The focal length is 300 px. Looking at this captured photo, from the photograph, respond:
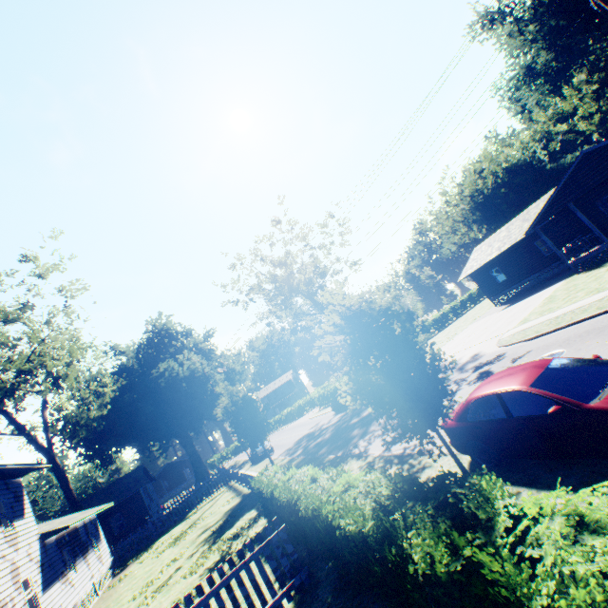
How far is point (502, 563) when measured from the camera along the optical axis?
2854 millimetres

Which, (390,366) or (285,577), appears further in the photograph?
(285,577)

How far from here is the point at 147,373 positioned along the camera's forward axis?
42750mm

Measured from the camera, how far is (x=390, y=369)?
7.00 metres

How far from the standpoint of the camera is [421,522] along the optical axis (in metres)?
3.60

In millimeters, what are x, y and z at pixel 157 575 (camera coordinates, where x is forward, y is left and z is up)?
(15680, 7570, -13989)

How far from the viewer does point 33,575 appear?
13.9m

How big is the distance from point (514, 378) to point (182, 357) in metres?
46.6

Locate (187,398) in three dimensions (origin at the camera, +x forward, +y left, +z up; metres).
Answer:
(45.16, 17.29, -14.04)

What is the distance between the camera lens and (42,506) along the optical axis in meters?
63.3

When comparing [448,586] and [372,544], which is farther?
[372,544]

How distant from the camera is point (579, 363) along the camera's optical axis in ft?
19.6

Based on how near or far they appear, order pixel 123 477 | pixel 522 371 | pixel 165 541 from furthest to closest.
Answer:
pixel 123 477, pixel 165 541, pixel 522 371

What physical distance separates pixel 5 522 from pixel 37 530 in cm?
159

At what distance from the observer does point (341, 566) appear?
6.26 metres

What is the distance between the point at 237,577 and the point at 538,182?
6133 cm

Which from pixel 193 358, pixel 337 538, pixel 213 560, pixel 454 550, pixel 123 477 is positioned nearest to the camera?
pixel 454 550

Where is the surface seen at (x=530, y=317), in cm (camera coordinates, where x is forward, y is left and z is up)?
(1855, -1382, -84)

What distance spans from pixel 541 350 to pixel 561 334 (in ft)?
3.95

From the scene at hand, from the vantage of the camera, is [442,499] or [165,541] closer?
[442,499]

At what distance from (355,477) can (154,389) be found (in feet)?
141

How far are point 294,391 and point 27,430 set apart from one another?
5489 cm

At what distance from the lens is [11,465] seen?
44.9 feet
